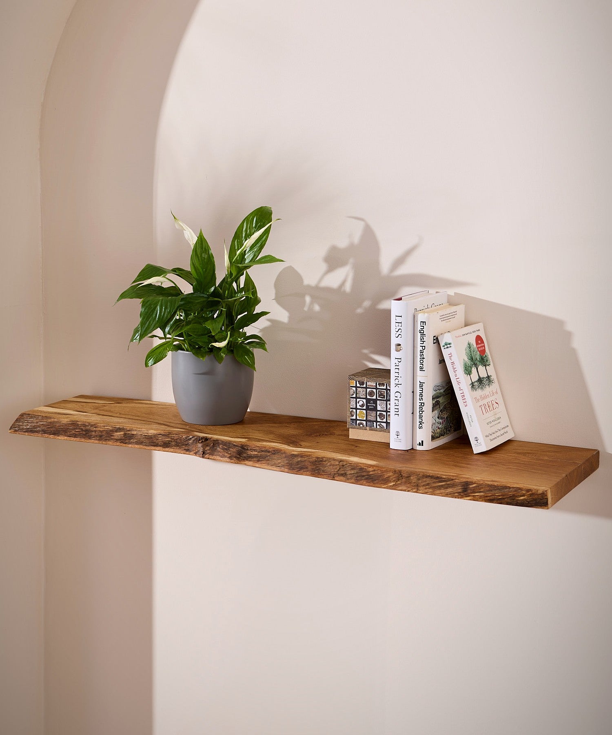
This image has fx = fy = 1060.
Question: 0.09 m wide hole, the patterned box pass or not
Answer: yep

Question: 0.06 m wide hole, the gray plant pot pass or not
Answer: nope

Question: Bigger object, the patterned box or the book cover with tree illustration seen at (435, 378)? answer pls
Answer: The book cover with tree illustration is larger.

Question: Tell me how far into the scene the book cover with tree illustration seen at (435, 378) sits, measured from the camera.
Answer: It's 1.7 m away.

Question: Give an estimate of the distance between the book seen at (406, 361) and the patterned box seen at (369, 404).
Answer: It comes to 0.1 m.

